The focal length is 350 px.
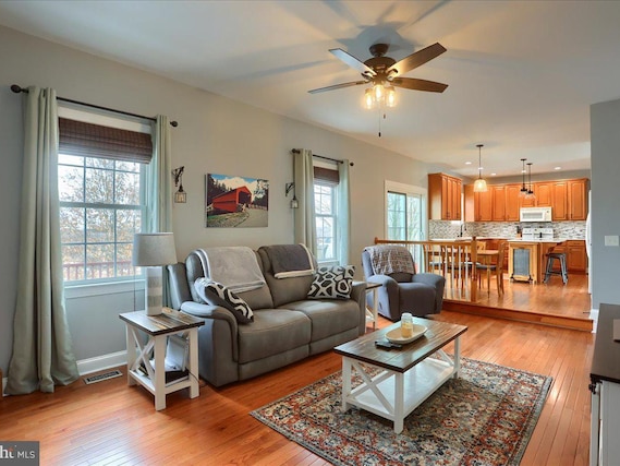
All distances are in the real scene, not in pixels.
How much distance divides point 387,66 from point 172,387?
9.31ft

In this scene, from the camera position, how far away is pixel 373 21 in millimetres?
2424

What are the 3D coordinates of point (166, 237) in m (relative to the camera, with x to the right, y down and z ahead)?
(-1.16, 0.04, 2.83)

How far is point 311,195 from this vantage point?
4687 millimetres

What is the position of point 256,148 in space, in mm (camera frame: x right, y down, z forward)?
(-641, -1010, 4208)

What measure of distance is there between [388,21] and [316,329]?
2588 mm

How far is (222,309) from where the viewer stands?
9.08ft

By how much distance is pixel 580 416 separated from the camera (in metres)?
2.30

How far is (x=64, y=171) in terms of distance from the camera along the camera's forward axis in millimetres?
2915

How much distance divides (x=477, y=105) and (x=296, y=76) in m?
2.22

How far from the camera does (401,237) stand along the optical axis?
273 inches

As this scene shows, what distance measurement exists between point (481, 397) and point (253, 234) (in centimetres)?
280

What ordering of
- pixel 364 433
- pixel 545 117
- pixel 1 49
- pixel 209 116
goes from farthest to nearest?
pixel 545 117
pixel 209 116
pixel 1 49
pixel 364 433

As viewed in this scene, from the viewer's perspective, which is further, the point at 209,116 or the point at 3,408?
the point at 209,116

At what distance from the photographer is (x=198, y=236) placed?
368 centimetres

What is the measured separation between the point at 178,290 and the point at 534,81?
12.9ft

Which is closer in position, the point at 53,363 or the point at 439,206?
the point at 53,363

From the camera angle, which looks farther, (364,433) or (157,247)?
(157,247)

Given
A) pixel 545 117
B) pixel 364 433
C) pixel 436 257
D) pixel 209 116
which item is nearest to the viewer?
pixel 364 433

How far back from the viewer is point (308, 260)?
163 inches

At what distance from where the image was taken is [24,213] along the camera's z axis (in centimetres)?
260

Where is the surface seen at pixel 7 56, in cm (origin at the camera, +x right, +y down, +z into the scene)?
(-222, -130, 258)

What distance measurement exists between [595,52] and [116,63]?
4.05m
